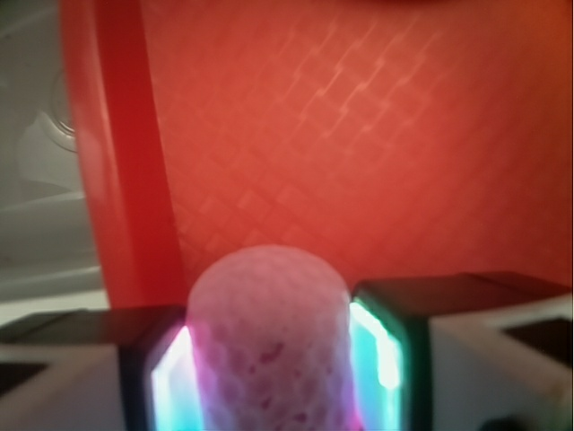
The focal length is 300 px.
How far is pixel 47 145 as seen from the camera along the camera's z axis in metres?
0.14

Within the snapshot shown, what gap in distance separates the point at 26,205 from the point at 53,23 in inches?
3.58

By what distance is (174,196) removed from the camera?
87 mm

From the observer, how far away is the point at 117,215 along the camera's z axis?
77 mm

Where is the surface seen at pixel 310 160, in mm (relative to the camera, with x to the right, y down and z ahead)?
(11, -17, 84)

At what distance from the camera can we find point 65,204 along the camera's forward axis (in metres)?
0.14

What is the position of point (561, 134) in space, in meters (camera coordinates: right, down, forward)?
(0.087, -0.026, 0.079)

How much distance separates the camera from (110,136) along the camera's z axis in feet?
0.24

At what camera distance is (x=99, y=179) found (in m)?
0.07

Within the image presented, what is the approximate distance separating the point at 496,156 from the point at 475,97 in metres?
0.02

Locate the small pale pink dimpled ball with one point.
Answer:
(270, 345)

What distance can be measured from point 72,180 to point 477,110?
165 mm

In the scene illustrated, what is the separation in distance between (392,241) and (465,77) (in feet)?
0.17

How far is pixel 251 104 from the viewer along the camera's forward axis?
0.08 meters

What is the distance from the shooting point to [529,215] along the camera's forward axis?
83mm
